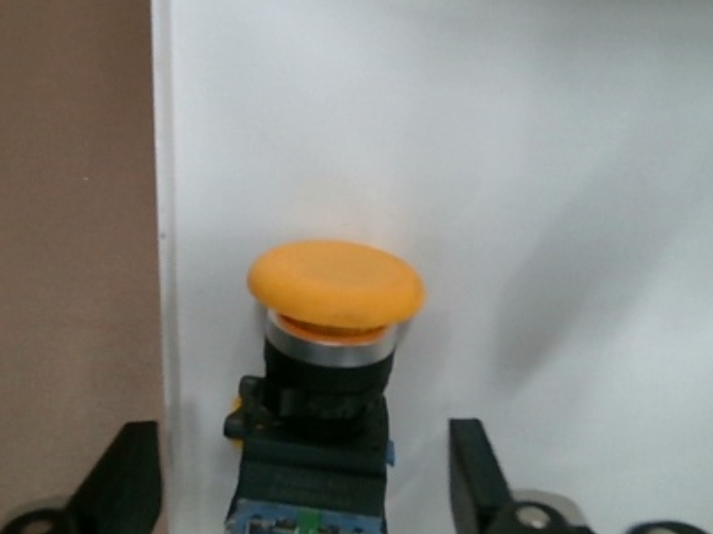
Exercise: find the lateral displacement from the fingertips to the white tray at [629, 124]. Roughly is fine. right 8 centimeters
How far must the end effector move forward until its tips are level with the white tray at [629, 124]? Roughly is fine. 1 centimeter
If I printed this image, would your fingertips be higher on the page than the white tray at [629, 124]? no
